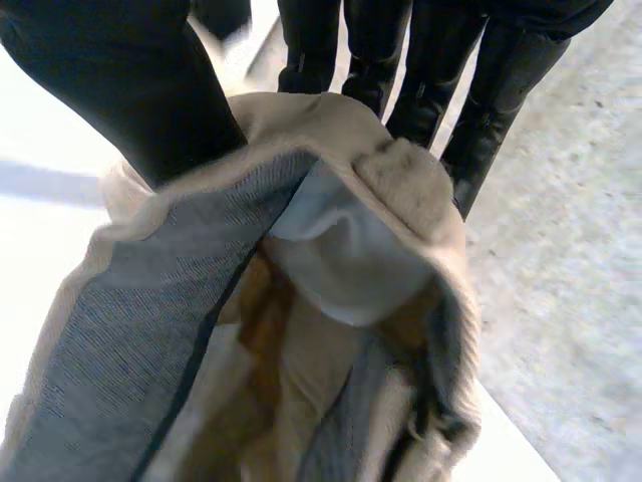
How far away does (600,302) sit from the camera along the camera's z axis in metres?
0.573

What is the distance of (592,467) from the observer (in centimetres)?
58.3

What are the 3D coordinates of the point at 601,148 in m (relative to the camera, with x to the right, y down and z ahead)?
(0.412, -0.130, 0.568)

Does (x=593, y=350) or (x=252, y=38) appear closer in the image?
(x=593, y=350)

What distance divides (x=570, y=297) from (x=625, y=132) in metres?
0.249

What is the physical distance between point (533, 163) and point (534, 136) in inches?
1.68

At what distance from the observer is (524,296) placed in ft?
2.076

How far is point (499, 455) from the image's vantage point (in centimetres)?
54.6

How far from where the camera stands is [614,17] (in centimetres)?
55.7

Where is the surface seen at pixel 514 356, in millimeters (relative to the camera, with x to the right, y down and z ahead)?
(322, 195, 643)

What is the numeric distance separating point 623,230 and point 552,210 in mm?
94

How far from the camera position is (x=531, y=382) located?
62.8 centimetres

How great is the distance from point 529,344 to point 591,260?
0.161 meters

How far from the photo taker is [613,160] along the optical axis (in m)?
0.561

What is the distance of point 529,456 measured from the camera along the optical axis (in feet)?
1.964

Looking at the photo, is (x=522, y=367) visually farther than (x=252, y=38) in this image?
No

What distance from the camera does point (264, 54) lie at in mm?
951

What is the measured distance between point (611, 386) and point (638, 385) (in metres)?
0.031

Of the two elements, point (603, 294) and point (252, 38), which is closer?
point (603, 294)

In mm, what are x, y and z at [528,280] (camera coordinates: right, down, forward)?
(337, 69, 628)

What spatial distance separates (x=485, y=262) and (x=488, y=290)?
0.048 metres
